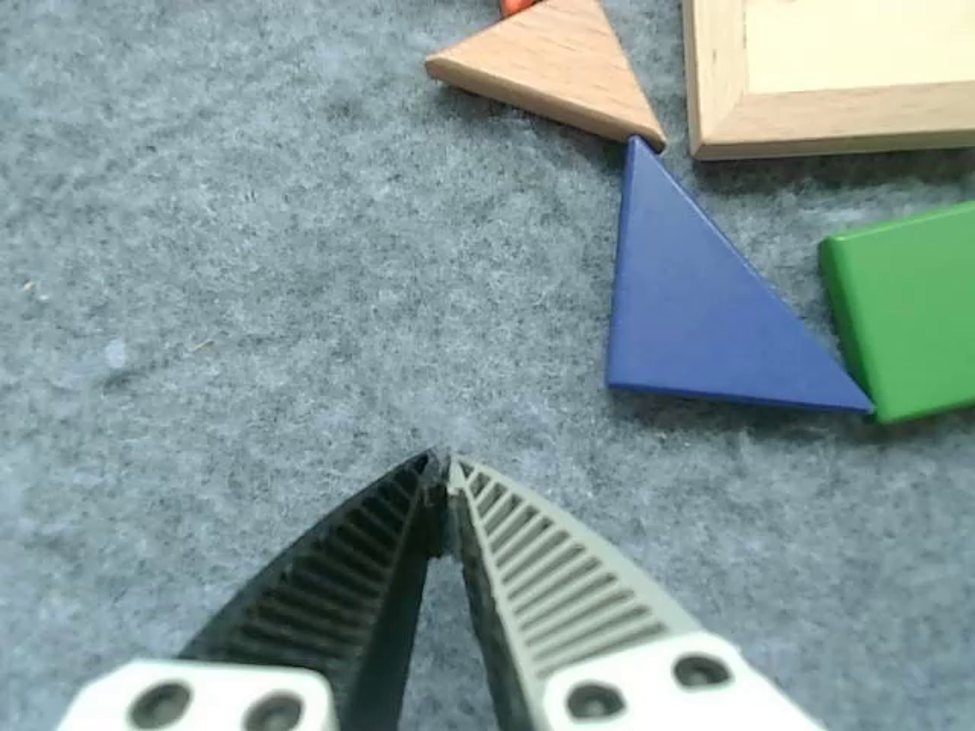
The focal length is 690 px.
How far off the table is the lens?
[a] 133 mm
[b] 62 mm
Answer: a
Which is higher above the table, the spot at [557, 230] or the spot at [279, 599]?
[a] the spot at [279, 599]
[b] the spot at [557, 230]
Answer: a
